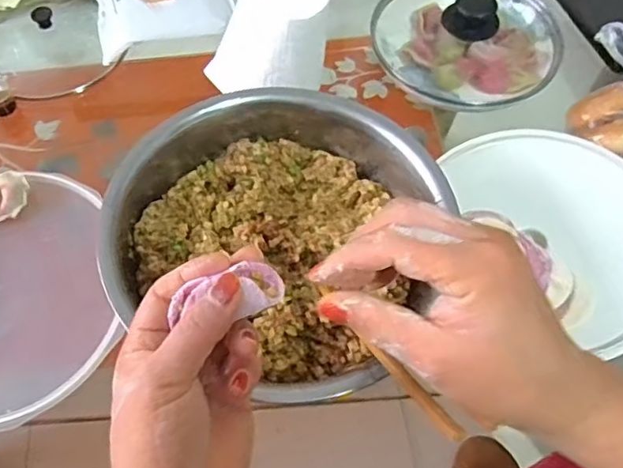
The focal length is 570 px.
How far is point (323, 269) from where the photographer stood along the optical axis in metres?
0.28

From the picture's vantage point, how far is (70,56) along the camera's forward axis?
67.3 centimetres

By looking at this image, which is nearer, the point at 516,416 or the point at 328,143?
the point at 516,416

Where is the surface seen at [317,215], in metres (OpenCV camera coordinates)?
(0.003, -0.017, 0.524)

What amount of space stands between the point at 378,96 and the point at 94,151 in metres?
0.43

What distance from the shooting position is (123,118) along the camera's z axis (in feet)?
2.67

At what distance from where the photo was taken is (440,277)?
0.26 m

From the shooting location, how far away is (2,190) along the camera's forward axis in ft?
1.78

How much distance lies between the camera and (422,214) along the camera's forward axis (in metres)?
0.28

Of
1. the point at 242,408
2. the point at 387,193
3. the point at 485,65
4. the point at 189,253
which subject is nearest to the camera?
the point at 242,408

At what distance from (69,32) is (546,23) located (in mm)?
566

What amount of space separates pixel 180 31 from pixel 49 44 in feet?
0.56

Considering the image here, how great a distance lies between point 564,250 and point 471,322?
13.71 inches

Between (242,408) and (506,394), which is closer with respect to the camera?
(506,394)

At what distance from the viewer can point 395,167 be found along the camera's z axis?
53.6 cm

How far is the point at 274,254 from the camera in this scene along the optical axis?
484 millimetres

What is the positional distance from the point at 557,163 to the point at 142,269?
391mm

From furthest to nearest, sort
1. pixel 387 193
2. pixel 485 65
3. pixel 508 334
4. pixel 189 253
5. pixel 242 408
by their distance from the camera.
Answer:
1. pixel 485 65
2. pixel 387 193
3. pixel 189 253
4. pixel 242 408
5. pixel 508 334

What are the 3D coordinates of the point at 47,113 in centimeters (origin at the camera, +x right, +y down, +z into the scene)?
(-40.3, -18.4, 81.7)

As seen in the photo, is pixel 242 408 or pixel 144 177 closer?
pixel 242 408

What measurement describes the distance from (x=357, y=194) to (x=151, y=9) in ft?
1.09

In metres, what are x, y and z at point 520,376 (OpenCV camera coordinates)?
(0.086, 0.060, 0.257)

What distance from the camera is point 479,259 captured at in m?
0.25
